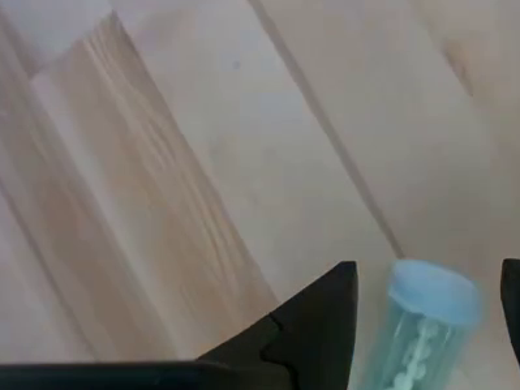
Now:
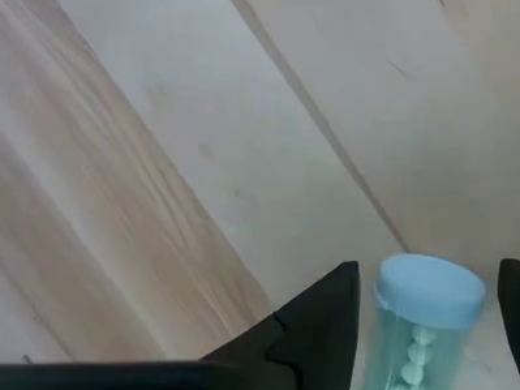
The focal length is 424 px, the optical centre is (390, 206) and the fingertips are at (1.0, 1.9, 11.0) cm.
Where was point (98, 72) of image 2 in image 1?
[169, 123]
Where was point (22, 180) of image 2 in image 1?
[88, 211]
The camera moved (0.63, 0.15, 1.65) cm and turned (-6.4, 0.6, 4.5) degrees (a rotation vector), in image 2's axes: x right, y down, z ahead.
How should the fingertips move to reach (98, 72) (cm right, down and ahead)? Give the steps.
Match in image 1: (169, 123)
Lens distortion: small
Corrected for the turn = (169, 123) rotated by (6.4, -0.6, -4.5) degrees = (149, 91)
Parallax in x = 149 - 98 = 51 px
Pixels from centre = 149 - 390 = -241 px
Depth = (focal length * move right - pixels from centre * move ahead) / parallax = (424 * 0.63 - (-241) * 1.65) / 51 = (267.12 - (-397.65)) / 51 = 664.77 / 51 = 13.0 cm
Right of the camera ≈ -9.1 cm
Down from the camera ≈ -4.2 cm
Offset = (right, down, depth) - fingertips = (-9.1, -4.2, 13.0) - (1.0, 1.9, 11.0) = (-10.1, -6.1, 2.0) cm
Between the fingers? no
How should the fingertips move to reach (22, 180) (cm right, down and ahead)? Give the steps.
Match in image 1: (88, 211)
Lens distortion: small
Corrected for the turn = (88, 211) rotated by (6.4, -0.6, -4.5) degrees = (80, 188)
Parallax in x = 80 - 22 = 58 px
Pixels from centre = 80 - 390 = -310 px
Depth = (focal length * move right - pixels from centre * move ahead) / parallax = (424 * 0.63 - (-310) * 1.65) / 58 = (267.12 - (-511.5)) / 58 = 778.62 / 58 = 13.4 cm
Right of the camera ≈ -11.8 cm
Down from the camera ≈ -0.8 cm
Offset = (right, down, depth) - fingertips = (-11.8, -0.8, 13.4) - (1.0, 1.9, 11.0) = (-12.8, -2.7, 2.4) cm
Between the fingers? no
